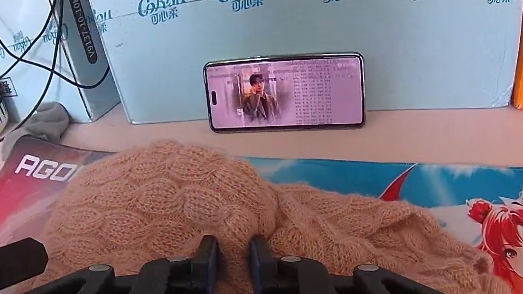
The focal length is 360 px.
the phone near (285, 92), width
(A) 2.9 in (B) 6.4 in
A
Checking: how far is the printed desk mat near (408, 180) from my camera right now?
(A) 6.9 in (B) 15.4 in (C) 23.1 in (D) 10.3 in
D
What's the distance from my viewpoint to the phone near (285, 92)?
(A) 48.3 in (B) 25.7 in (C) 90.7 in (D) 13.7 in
D
